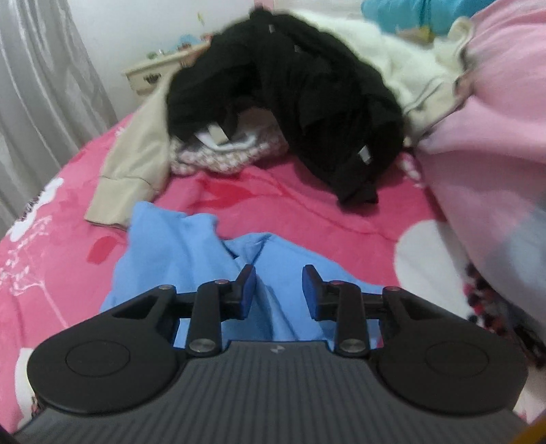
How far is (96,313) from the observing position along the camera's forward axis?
18.9 centimetres

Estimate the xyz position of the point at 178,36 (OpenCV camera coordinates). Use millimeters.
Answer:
(-533, -930, 1078)

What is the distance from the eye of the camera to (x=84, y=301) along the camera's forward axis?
0.657 feet

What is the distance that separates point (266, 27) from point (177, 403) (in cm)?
27.8

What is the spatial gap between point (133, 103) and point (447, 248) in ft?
5.21

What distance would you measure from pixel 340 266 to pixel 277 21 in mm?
242

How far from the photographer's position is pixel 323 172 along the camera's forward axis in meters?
0.23

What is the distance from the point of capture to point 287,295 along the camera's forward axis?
16.9 cm

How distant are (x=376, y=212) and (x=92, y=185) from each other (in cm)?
43.2

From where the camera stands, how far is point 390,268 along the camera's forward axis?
177 millimetres

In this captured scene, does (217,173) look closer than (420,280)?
No

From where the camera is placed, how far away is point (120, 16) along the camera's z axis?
34.08 inches

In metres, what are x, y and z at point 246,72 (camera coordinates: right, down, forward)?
(-0.030, -0.133, 0.226)

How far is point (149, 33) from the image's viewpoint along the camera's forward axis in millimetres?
1011

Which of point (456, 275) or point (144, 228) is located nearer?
point (456, 275)

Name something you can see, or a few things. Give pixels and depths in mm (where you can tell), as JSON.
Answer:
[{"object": "pink quilt", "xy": [484, 136], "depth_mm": 110}, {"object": "black garment", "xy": [307, 102], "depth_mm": 198}, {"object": "curtain", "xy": [41, 85]}, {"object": "bedside cabinet", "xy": [153, 71], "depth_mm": 1018}, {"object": "blue garment", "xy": [170, 239], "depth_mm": 195}]

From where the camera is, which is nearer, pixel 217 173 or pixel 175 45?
pixel 217 173

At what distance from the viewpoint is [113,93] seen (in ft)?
3.69
